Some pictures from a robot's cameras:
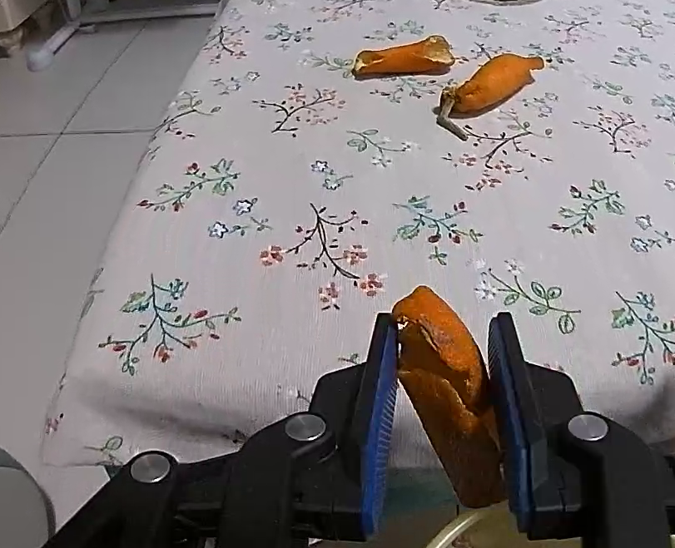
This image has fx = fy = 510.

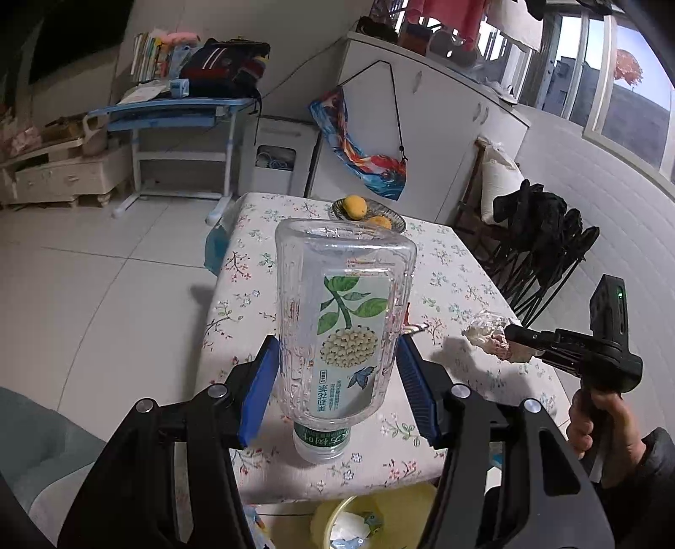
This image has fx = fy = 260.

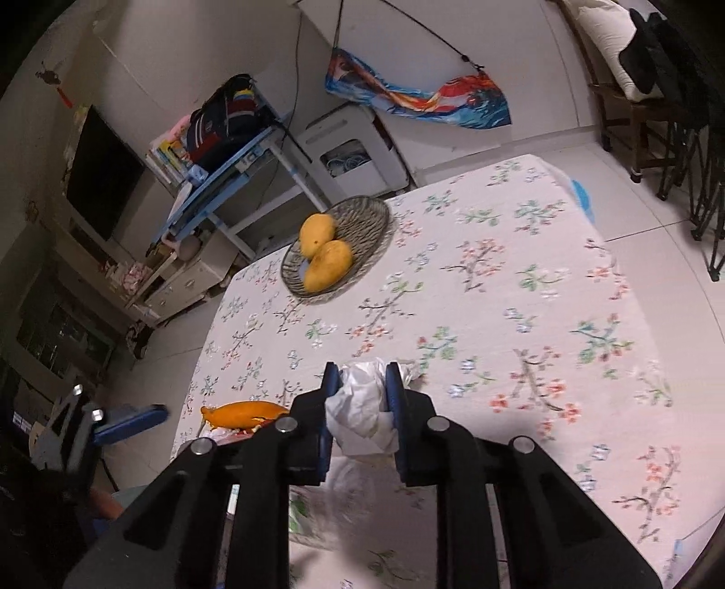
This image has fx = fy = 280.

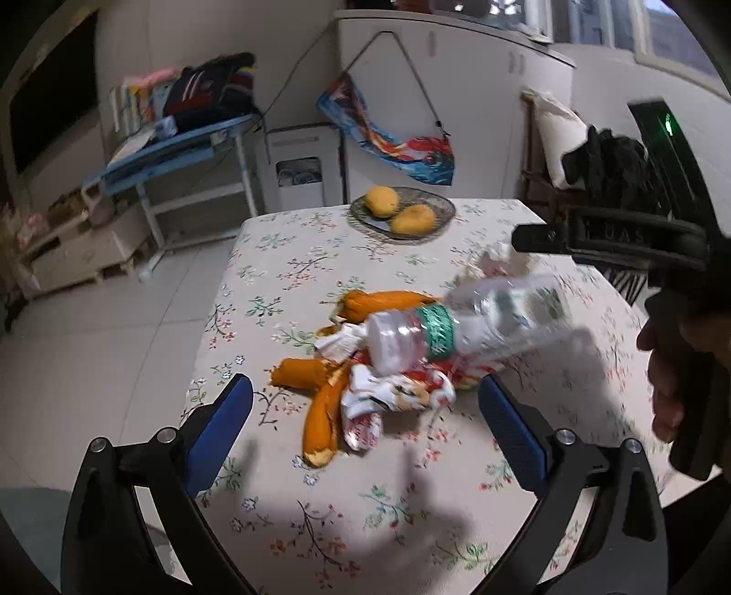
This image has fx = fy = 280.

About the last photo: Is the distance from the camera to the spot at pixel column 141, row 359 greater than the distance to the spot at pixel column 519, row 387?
yes
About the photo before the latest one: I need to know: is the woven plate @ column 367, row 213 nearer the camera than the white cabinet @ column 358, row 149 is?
yes
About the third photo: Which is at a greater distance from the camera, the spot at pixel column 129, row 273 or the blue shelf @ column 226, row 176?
spot at pixel column 129, row 273
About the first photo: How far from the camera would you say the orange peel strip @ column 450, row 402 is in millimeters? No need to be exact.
110
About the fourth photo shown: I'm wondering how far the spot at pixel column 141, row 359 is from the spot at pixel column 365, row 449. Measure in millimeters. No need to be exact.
945
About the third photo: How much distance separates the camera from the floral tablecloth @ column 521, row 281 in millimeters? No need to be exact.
179
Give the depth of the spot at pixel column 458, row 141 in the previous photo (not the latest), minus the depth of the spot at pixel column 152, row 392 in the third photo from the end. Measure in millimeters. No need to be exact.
400
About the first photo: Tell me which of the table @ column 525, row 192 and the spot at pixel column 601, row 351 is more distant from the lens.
table @ column 525, row 192
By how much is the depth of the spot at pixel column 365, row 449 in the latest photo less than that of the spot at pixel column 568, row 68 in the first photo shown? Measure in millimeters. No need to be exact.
162
